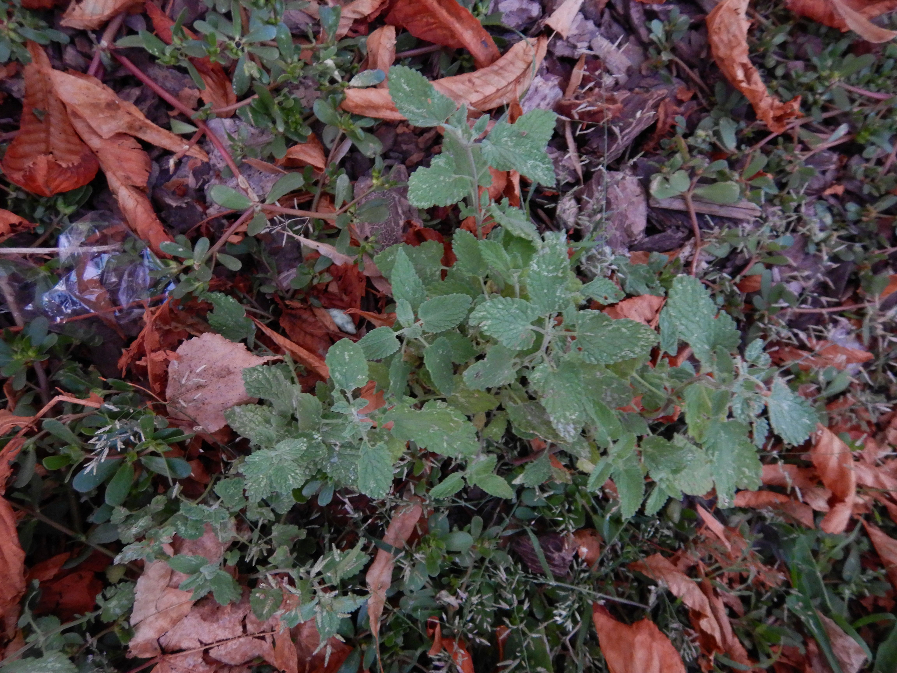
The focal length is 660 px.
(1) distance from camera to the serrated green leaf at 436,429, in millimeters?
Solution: 308 mm
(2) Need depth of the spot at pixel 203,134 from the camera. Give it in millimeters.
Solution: 414 mm
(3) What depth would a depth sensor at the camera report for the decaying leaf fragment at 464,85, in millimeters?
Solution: 415 mm
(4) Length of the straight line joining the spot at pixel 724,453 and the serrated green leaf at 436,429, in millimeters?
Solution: 137 mm
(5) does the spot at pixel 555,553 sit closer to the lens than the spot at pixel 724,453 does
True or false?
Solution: false
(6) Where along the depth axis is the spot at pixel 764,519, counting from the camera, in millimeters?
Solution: 471 mm
